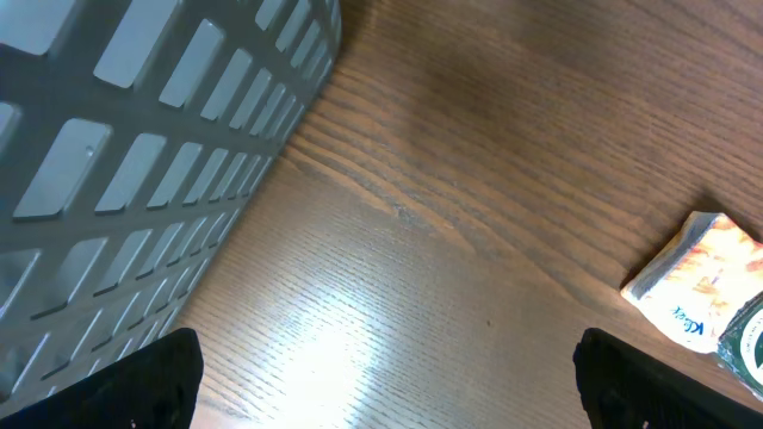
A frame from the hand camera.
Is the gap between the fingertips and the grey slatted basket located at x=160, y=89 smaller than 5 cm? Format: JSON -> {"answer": false}
